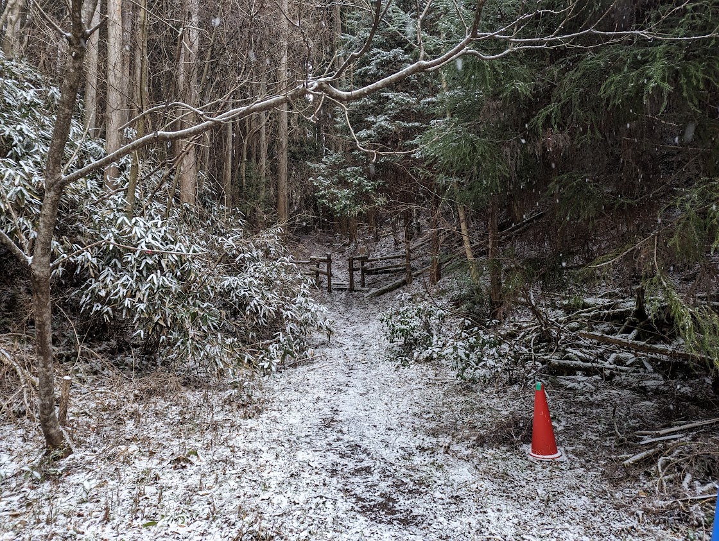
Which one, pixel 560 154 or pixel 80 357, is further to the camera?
pixel 80 357

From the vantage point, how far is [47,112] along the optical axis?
6.37 metres

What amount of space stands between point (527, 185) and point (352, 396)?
11.8 ft

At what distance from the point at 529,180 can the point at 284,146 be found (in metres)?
10.7

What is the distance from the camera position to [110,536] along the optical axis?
9.36 feet

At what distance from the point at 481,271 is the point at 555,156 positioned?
1.47 m

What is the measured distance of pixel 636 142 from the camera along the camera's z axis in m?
3.93

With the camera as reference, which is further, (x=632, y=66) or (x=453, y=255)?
(x=453, y=255)

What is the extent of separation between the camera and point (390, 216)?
46.8ft

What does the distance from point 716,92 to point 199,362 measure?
650 cm

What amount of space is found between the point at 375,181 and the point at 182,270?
26.2ft

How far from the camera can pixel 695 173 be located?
12.1 feet

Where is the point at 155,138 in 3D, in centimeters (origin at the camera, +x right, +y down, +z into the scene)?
(-145, -94, 304)

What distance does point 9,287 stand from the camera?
571 cm

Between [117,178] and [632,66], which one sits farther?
[117,178]

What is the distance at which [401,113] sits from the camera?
12.9 metres

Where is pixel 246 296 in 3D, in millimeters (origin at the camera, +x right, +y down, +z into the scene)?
(-1958, 446, 7426)

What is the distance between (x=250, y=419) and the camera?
5059mm

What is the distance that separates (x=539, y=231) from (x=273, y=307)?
15.3ft

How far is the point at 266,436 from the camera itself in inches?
181

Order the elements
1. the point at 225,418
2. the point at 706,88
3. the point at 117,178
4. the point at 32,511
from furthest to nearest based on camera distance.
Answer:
the point at 117,178 → the point at 225,418 → the point at 706,88 → the point at 32,511

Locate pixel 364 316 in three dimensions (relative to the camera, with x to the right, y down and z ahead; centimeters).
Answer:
(14, 132, 1235)

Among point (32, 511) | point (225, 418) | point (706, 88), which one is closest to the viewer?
point (32, 511)
